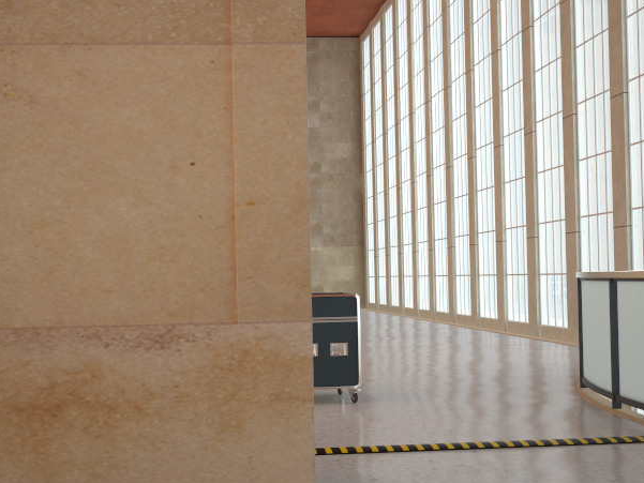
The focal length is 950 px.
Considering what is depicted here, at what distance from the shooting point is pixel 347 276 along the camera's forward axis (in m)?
61.7

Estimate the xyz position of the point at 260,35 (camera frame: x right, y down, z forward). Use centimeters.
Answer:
(-45, -152, 705)

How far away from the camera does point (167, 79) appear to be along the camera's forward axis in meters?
6.96

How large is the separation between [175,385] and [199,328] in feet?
1.48

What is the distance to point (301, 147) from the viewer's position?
23.2ft

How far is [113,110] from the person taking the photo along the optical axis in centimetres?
690

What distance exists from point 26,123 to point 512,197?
1140 inches

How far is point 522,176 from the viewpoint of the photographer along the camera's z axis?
33.3 meters

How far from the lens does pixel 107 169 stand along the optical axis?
6878 millimetres

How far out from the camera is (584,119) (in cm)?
2822

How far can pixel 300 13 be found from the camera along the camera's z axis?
23.3 ft

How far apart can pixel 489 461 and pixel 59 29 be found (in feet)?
18.0

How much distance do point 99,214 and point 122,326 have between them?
0.83 m

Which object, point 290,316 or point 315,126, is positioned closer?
point 290,316

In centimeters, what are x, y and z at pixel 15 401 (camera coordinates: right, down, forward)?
(-220, 115, 669)

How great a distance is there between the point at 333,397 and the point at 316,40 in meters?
50.2

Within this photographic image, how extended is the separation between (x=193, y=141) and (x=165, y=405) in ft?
6.38

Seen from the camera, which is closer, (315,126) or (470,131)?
(470,131)

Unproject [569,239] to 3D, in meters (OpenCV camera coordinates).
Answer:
(7.44, -0.06, 29.01)

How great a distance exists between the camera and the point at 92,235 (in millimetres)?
6841

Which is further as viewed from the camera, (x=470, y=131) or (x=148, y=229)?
(x=470, y=131)

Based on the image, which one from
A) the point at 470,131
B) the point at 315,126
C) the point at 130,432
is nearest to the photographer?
the point at 130,432

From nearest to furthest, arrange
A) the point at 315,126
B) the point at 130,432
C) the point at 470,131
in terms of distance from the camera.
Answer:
1. the point at 130,432
2. the point at 470,131
3. the point at 315,126
